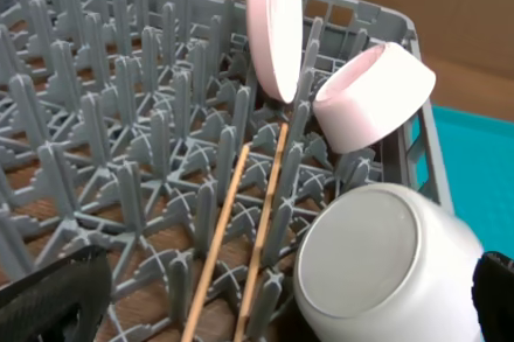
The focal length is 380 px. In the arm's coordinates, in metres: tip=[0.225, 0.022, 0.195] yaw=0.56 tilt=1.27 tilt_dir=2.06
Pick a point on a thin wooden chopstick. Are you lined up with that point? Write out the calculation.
Thin wooden chopstick: pixel (208, 266)
Where the gripper would land if lowered straight down: below the image
Offset right in the image ≈ -0.021 m
Offset up in the image ≈ 0.087 m
Image right, in the arm's axes = (cos(yaw), sin(yaw)) = (cos(0.56), sin(0.56)) = (0.847, 0.531)
Image up, in the arm's axes = (-sin(yaw), cos(yaw)) = (-0.531, 0.847)
Move = offset right × image right + offset up × image up = -0.021 × (0.847, 0.531) + 0.087 × (-0.531, 0.847) = (-0.064, 0.063) m
Target = tip + move = (0.225, 0.022) + (-0.064, 0.063) = (0.161, 0.085) m
Distance to move = √((-0.064)² + 0.063²) = 0.090 m
Lined up (within 0.02 m)? 0.090 ≥ 0.02, so no
